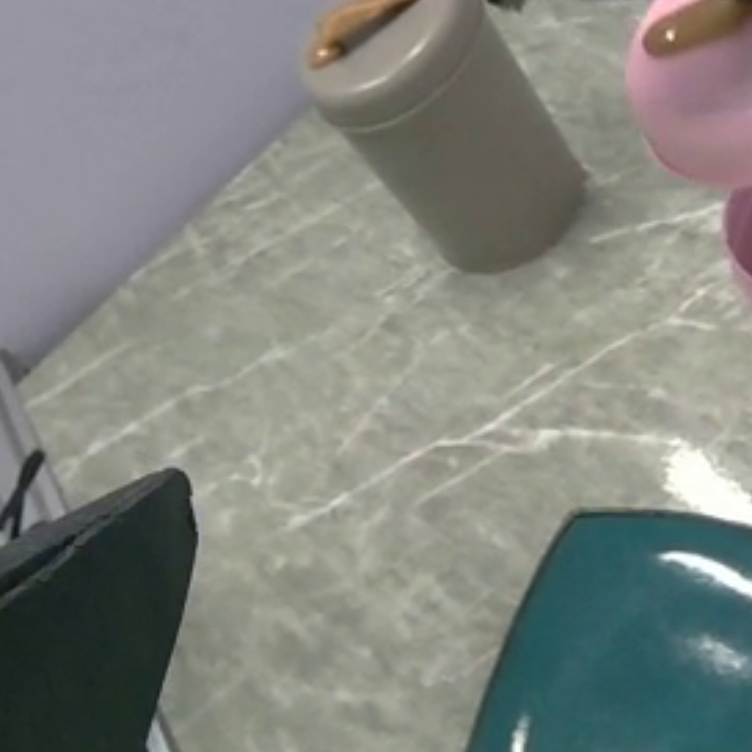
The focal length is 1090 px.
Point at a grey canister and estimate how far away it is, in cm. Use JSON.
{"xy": [455, 128], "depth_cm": 57.9}
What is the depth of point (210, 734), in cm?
58.6
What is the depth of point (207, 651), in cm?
61.6
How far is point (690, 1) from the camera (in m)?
0.354
